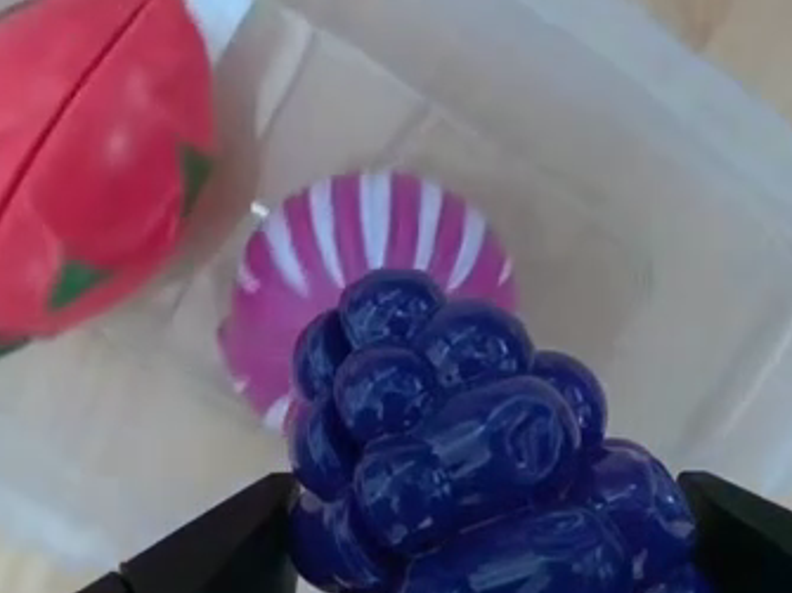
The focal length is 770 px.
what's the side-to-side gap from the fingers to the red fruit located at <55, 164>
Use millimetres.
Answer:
70 millimetres to the left
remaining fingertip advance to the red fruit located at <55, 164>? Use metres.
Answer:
0.031 metres
